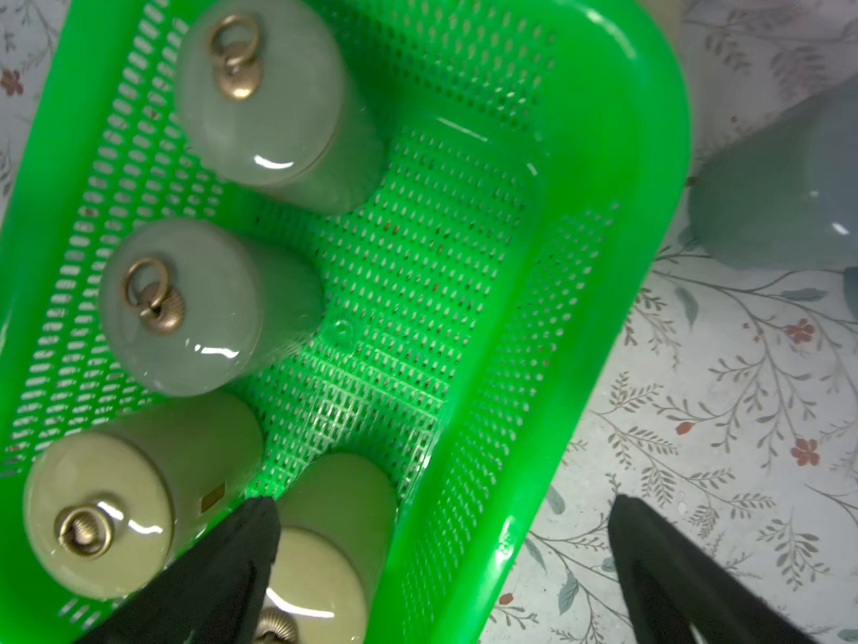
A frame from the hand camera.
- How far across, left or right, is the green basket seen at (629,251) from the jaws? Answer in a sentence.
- Lining my fingers up with the green basket seen at (629,251) takes a sideways move of 8 cm right.
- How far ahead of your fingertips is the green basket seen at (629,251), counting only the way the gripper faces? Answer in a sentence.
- The fingertips would draw even with the green basket seen at (629,251) after a forward move of 8 cm.
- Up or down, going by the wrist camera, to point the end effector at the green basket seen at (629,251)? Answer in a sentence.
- In image space, the end effector points at the green basket seen at (629,251) after moving up.
